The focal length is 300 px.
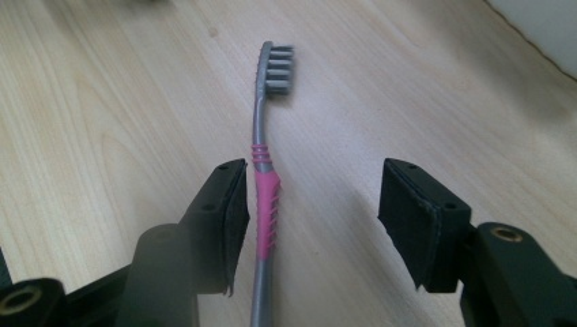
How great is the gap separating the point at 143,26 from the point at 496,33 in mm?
194

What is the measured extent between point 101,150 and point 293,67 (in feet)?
0.364

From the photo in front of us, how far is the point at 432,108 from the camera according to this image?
0.470 feet

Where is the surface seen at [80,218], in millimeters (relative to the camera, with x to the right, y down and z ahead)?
(-103, 28, 147)

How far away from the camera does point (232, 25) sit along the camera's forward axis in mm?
169

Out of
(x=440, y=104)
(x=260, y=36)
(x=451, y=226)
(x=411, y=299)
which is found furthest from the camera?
(x=260, y=36)

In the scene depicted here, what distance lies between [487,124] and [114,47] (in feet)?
0.672

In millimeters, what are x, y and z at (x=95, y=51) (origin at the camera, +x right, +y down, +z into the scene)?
(-113, -66, 173)

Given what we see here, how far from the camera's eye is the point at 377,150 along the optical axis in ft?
0.462

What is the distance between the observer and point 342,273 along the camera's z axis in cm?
12.8

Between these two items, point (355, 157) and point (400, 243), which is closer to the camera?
point (400, 243)

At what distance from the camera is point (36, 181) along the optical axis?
15.4 cm

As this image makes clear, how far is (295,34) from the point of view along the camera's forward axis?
0.534 ft

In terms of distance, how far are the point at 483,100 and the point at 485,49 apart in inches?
1.10

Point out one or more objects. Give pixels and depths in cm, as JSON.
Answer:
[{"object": "holder", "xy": [543, 26], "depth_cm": 13.3}, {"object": "toothbrush", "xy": [267, 205], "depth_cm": 12.8}]

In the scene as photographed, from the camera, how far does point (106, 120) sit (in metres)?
0.160

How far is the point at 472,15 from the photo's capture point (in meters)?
0.153

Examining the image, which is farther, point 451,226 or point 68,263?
point 68,263
